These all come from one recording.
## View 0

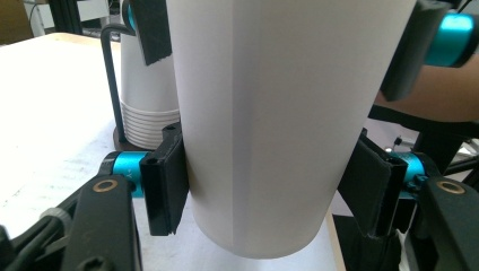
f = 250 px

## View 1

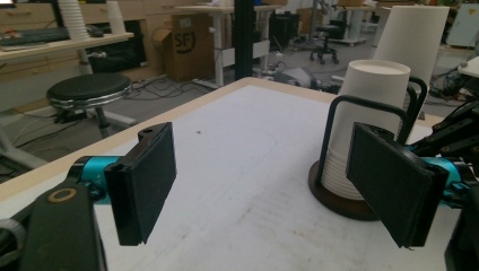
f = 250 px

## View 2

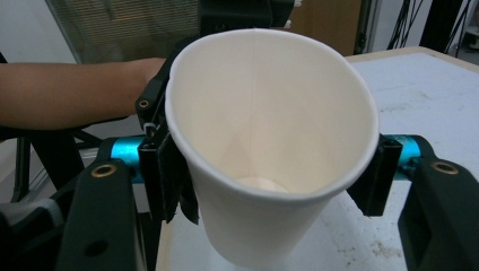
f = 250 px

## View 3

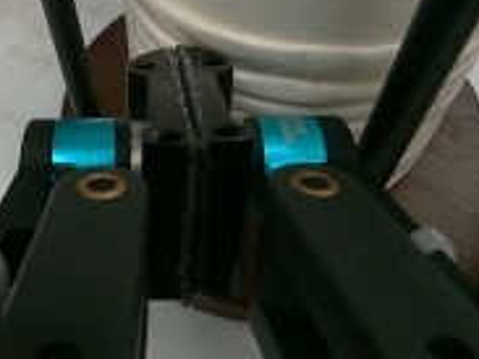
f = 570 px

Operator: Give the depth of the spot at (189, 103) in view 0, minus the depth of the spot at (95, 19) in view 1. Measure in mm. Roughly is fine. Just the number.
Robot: -1963
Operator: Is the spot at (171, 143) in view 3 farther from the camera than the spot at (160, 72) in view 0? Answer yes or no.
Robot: No
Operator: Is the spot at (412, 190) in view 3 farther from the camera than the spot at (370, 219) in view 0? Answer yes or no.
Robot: Yes
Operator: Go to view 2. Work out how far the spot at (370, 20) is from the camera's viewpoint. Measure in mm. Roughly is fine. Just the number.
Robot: 1757
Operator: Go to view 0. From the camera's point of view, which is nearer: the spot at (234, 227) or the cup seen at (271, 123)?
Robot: cup seen at (271, 123)
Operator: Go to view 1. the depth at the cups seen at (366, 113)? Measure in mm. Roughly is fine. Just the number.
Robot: 224
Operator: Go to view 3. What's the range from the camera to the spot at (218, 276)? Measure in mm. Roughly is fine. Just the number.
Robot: 94
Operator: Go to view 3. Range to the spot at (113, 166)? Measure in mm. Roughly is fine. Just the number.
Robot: 82
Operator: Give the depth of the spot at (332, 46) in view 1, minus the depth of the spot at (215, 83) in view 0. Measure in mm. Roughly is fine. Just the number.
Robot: 3907
